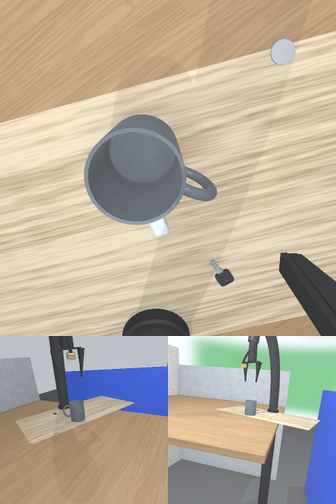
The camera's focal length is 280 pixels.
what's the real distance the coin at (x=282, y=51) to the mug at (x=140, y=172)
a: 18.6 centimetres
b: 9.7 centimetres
a
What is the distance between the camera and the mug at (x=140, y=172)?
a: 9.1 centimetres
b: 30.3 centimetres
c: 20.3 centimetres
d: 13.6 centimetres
b
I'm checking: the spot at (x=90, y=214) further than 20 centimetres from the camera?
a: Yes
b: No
a
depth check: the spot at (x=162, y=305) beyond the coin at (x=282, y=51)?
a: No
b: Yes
b
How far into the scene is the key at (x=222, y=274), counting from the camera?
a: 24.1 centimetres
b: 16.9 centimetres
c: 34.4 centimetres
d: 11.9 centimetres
c
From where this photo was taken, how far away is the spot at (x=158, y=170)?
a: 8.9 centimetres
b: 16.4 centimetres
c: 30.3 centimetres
c
